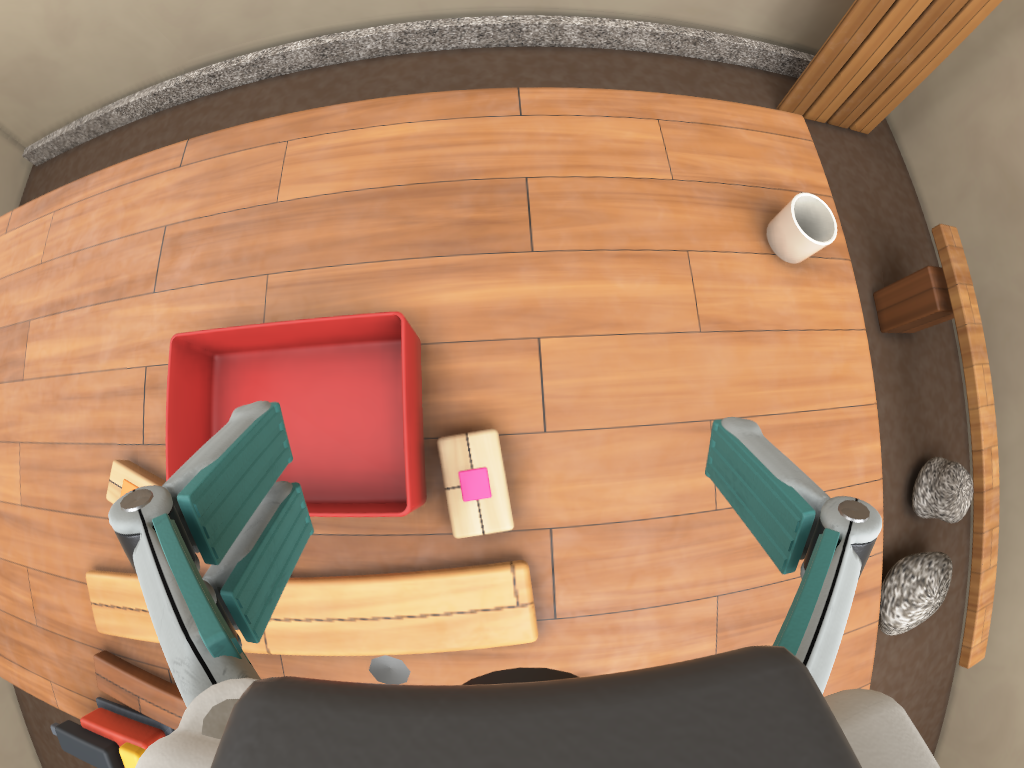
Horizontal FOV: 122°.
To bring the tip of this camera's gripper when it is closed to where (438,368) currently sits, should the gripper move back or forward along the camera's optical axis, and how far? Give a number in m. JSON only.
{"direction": "forward", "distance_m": 0.368}

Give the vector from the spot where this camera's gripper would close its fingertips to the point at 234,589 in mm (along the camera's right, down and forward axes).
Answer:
(-59, 24, -43)

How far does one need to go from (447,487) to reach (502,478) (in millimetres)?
53

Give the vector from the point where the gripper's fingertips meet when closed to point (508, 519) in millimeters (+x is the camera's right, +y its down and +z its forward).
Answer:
(-1, 107, 313)

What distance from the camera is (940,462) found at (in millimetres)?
1162

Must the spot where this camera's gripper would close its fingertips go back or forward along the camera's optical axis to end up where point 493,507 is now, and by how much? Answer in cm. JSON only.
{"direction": "forward", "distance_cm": 31.4}

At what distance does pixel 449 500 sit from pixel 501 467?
0.194 feet

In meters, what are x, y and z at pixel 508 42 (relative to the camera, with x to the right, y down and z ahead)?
(-0.013, -1.239, 1.435)

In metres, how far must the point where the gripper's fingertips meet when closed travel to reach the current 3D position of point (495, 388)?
0.367

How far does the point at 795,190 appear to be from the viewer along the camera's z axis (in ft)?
1.796

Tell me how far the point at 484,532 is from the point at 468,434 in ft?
0.313

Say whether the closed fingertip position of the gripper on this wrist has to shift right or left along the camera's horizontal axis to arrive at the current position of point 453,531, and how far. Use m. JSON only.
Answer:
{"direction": "left", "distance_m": 0.054}

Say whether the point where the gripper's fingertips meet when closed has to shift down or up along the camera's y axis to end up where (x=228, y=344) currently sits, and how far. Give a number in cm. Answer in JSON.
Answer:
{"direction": "up", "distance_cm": 6.5}

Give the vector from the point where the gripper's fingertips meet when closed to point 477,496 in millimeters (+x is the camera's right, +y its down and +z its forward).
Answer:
(-30, 85, 313)

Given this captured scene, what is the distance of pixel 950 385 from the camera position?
4.291 ft

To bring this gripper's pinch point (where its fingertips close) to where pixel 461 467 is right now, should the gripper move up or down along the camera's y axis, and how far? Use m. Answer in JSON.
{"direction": "down", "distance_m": 0.058}

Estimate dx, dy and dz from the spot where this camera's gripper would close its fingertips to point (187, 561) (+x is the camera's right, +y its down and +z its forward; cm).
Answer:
(-4.9, 0.6, -7.1)

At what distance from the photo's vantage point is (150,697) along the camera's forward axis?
397 mm

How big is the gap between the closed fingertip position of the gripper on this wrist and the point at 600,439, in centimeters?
37.5

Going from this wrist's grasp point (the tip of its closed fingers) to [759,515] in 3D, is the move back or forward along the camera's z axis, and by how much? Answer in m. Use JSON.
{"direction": "back", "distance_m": 0.029}
